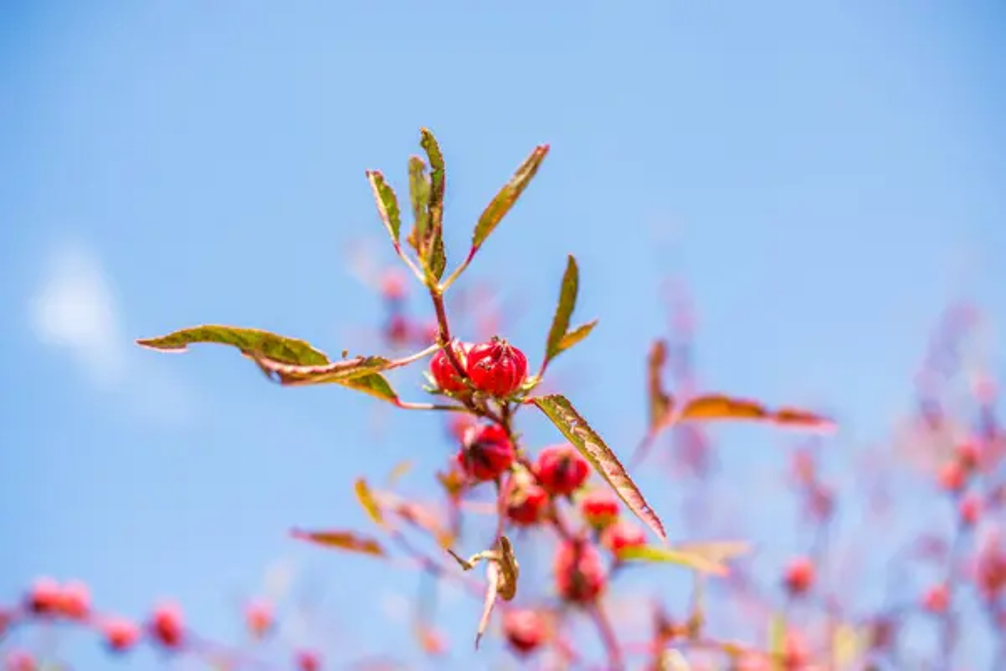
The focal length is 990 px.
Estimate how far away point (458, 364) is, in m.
0.380
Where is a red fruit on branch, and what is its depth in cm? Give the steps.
Location: (579, 572)
Edges: (570, 540), (585, 603)
Apparent span = √((585 - 570)² + (603 - 540)²) = 65 px
Actual span ≈ 3.5 cm
Distance from the camera = focal length × actual span / apparent span = 990 × 3.5 / 65 = 53.3 cm
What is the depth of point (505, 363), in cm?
37.4
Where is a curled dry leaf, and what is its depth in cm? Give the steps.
Location: (599, 457)
Edges: (545, 396), (666, 540)
Apparent span = √((666 - 545)² + (540 - 396)²) = 188 px
Actual span ≈ 6.4 cm
Distance from the camera = focal length × actual span / apparent span = 990 × 6.4 / 188 = 33.7 cm
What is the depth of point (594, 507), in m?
0.517
